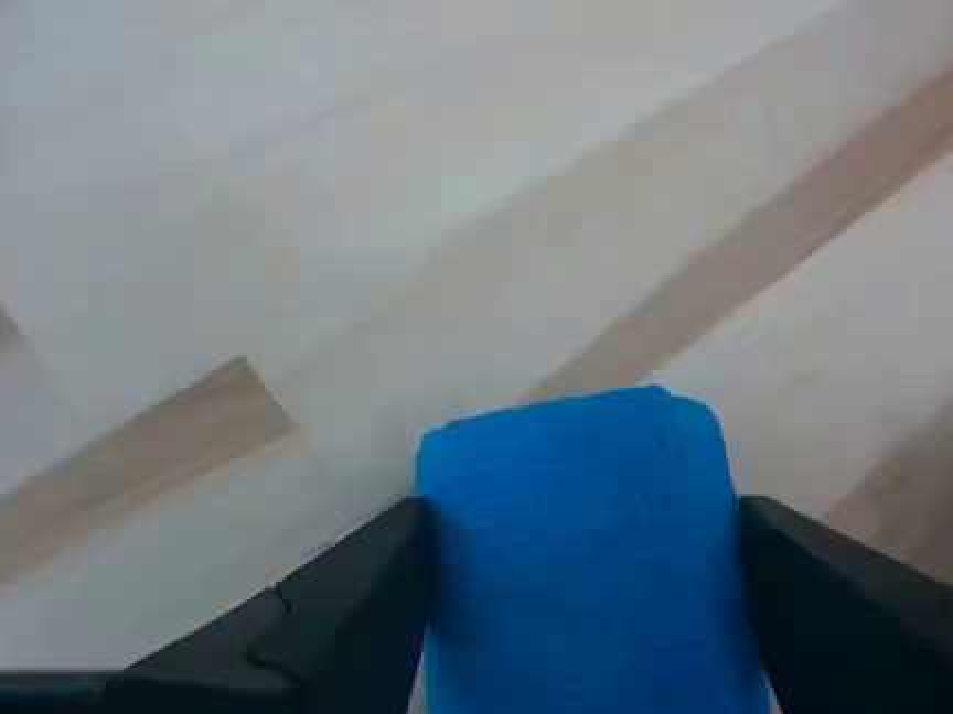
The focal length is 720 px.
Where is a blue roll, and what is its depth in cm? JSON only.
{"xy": [596, 684], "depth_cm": 9.0}
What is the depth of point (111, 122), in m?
0.116
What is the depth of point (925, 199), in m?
0.154
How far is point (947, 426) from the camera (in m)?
0.146
